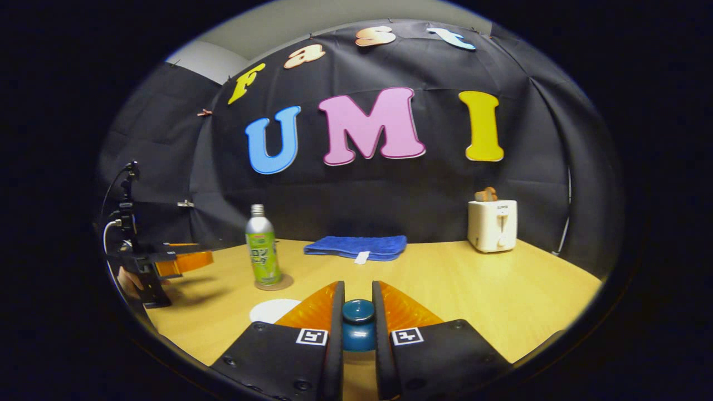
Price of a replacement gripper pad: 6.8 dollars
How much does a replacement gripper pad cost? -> A replacement gripper pad costs 6.8 dollars.
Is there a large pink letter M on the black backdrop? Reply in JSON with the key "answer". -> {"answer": "yes"}
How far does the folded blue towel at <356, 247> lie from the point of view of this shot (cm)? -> 63.6
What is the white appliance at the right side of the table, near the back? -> A toaster
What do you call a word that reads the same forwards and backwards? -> A word that reads the same forwards and backwards is called a palindrome.
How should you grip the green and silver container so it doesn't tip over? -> Gently around its middle, keeping it upright
